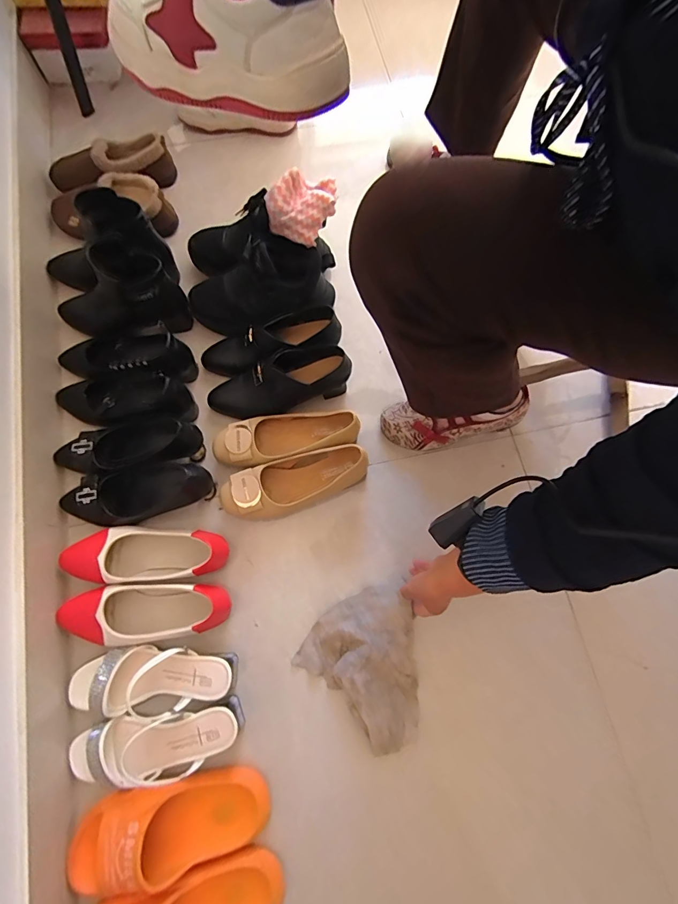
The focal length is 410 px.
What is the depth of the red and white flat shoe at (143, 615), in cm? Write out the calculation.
Edge pixels: (55, 621), (231, 607)
Actual size across the line of sight ≈ 26.6 cm
Size in the image = √((231 - 55)² + (621 - 607)²) = 177 px
Depth = focal length × actual size / size in the image = 410 × 26.6 / 177 = 61.6 cm
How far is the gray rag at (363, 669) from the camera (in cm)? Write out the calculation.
Edge pixels: (378, 584), (378, 755)
Actual size across the line of sight ≈ 25.4 cm
Size in the image = 755 - 584 = 171 px
Depth = focal length × actual size / size in the image = 410 × 25.4 / 171 = 60.9 cm
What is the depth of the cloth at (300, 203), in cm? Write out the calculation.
Edge pixels: (331, 179), (307, 247)
Actual size across the line of sight ≈ 12.1 cm
Size in the image = √((331 - 307)² + (247 - 179)²) = 72 px
Depth = focal length × actual size / size in the image = 410 × 12.1 / 72 = 68.9 cm
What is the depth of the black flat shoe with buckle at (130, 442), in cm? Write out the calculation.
Edge pixels: (53, 457), (202, 435)
Actual size across the line of sight ≈ 25.2 cm
Size in the image = √((202 - 53)² + (457 - 435)²) = 151 px
Depth = focal length × actual size / size in the image = 410 × 25.2 / 151 = 68.4 cm
